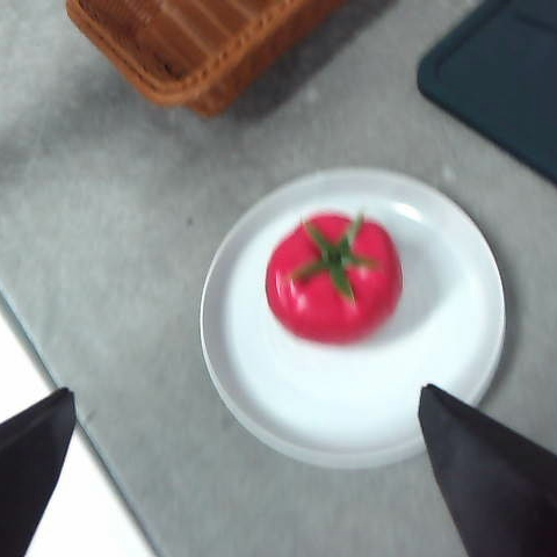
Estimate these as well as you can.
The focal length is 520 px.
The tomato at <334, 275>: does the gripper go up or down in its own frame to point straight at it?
down
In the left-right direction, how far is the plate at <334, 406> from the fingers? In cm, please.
right by 5 cm
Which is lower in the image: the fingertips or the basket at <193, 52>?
the fingertips
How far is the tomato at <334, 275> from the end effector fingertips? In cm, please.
18 cm
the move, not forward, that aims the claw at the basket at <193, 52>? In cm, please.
left by 5 cm, up by 9 cm
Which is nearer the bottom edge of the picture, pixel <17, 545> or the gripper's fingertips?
pixel <17, 545>
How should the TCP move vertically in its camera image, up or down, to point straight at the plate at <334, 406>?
down
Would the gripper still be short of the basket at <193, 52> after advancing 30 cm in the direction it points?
yes
